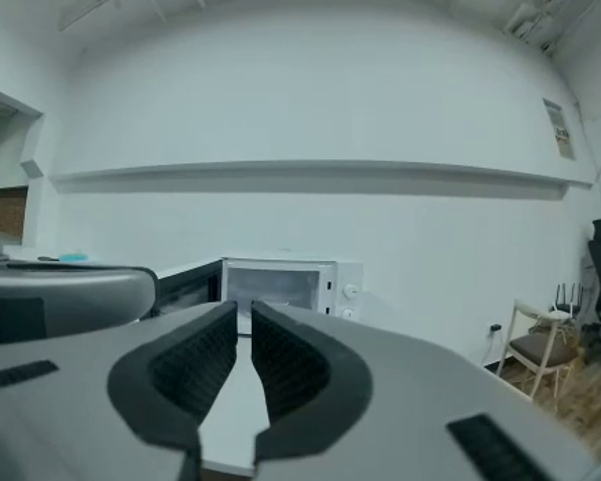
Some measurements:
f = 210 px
How far away from the viewer does the microwave near 278,283 sit? A rough figure will do. 26 inches
What is the depth value of the point at 226,195? A rough figure will do. 46 inches
How far is the point at 142,239 from me, looking through this camera? A rough figure will do. 45 inches
Next, the distance between the point at 142,239 and the microwave near 278,283. A rough figure will do. 44 inches
camera to the point at 366,72 distance pls
A rough figure will do. 40 inches
Quick one: depth of the point at 361,197? A rough figure will do. 47 inches
